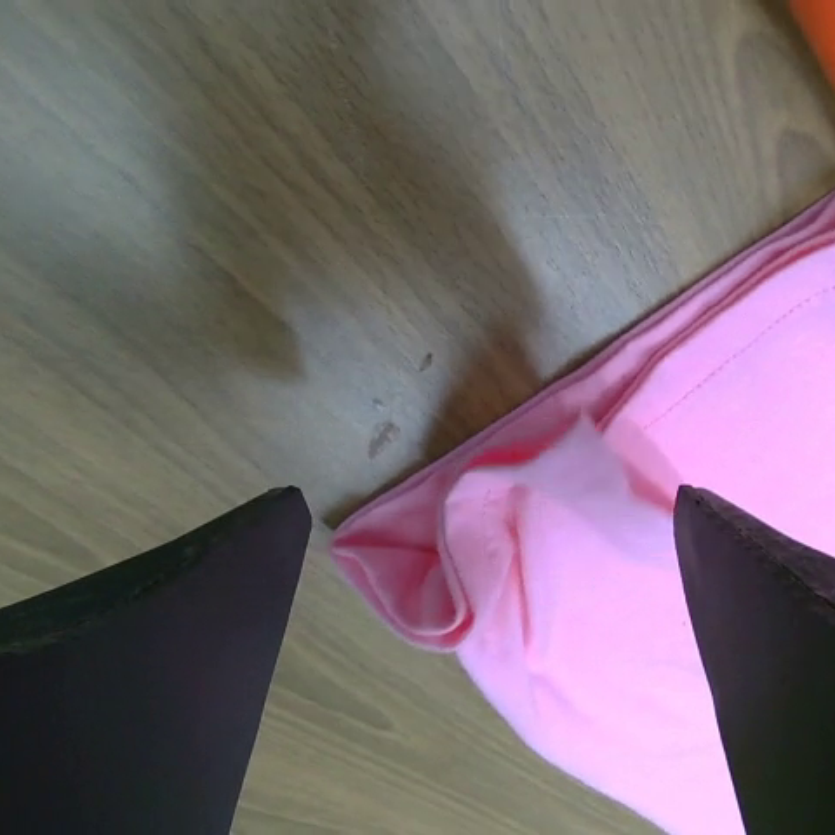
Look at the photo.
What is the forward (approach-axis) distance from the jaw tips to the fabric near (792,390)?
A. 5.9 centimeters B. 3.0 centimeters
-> A. 5.9 centimeters
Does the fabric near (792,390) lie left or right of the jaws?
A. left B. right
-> B. right
